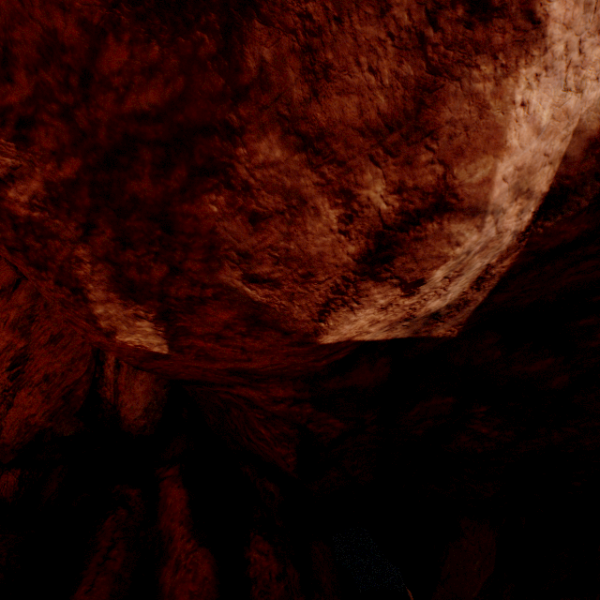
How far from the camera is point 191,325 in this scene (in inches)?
114

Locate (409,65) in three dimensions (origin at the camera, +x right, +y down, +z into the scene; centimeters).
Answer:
(55, -119, 152)

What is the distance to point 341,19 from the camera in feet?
4.62

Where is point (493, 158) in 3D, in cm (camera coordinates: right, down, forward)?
(117, -85, 182)

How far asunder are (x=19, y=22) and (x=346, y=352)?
336 centimetres

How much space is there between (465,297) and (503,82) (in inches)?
76.1

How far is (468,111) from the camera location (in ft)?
5.39

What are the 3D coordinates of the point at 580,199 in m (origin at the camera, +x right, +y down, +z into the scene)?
(2.17, -0.78, 2.31)

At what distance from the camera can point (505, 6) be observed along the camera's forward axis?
139 centimetres

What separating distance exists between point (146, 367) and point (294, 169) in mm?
3685

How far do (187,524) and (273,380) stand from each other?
3304 millimetres

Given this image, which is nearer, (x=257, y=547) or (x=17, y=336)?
(x=257, y=547)

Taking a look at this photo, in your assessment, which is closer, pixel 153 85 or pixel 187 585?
pixel 153 85

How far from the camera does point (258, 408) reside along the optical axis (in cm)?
439

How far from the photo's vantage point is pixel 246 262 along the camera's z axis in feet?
7.23

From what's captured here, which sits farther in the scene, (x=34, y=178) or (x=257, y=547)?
(x=257, y=547)

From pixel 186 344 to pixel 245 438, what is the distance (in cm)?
317

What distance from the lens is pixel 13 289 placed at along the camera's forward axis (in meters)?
7.27

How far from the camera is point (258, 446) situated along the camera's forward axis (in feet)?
17.3

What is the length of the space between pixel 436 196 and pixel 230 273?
152cm

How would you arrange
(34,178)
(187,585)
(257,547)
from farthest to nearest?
(257,547) → (187,585) → (34,178)

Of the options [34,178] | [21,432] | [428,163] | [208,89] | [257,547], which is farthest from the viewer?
[21,432]

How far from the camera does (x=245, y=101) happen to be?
1.62 meters
